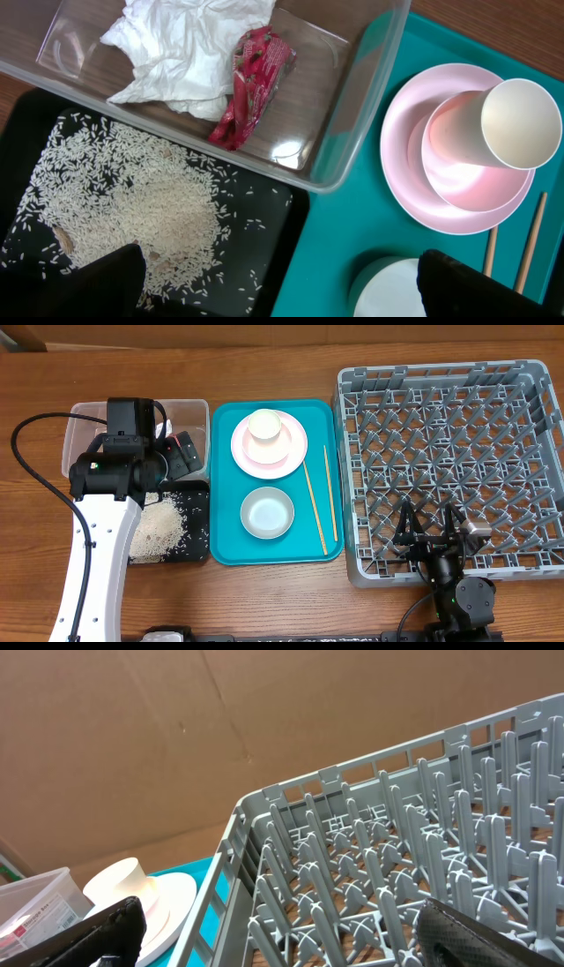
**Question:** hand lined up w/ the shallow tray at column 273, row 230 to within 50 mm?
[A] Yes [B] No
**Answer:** B

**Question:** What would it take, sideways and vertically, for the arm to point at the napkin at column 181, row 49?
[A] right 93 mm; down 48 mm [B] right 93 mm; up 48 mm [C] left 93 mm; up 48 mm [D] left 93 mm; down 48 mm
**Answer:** C

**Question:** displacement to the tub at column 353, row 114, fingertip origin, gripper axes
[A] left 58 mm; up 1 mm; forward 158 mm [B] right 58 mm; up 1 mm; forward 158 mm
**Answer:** B

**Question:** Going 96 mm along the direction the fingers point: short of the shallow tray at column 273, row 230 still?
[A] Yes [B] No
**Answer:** A

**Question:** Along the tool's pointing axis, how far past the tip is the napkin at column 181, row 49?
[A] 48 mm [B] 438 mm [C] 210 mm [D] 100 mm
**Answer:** C

